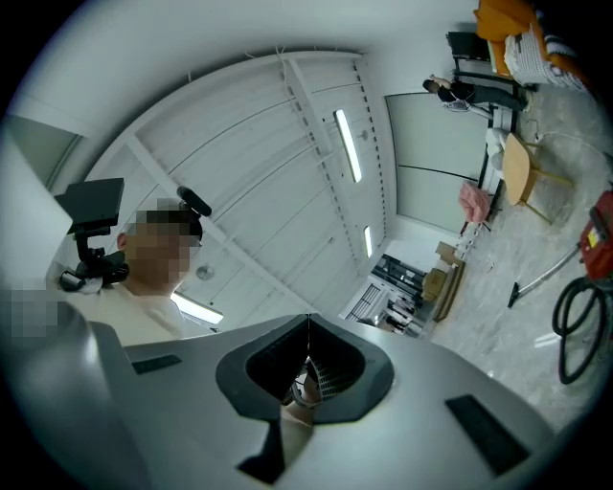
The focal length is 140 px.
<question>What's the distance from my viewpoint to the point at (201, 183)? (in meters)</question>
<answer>1.28 m</answer>
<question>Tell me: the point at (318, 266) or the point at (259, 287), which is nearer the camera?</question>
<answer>The point at (259, 287)</answer>
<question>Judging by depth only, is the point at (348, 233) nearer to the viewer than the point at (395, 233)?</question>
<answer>Yes</answer>
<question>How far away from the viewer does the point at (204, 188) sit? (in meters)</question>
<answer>1.31 m</answer>
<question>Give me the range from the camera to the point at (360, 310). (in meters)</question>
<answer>6.33 m</answer>
